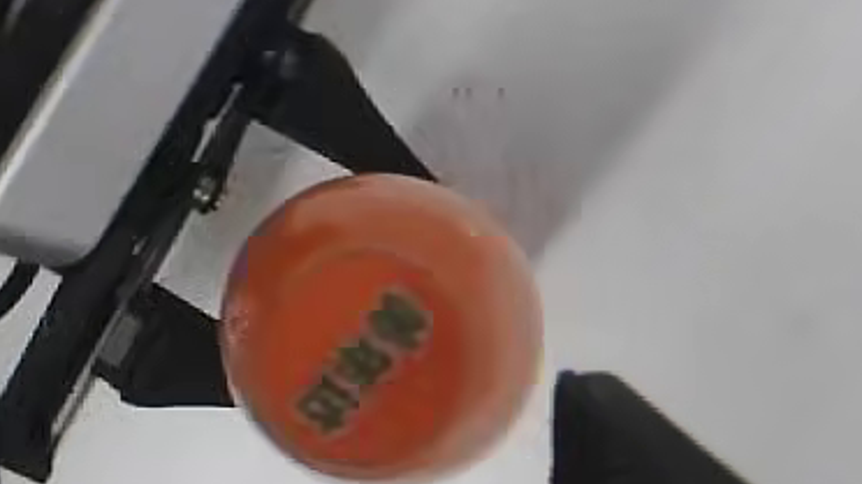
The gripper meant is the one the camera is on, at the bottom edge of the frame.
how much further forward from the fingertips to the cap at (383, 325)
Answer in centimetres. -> 3.4 centimetres.
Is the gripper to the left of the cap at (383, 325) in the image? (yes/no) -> Yes.
